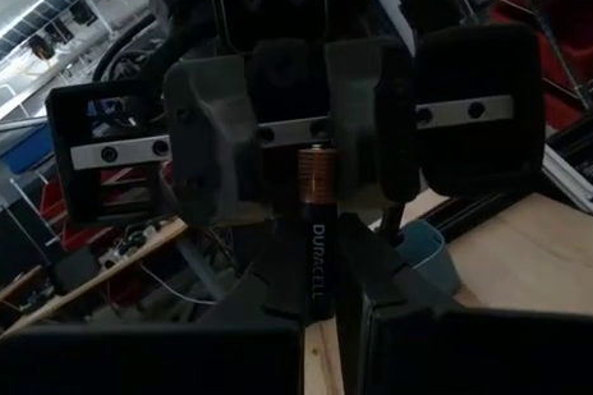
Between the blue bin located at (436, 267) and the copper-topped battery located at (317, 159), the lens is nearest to the copper-topped battery.
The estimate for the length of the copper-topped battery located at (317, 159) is 0.5 in.
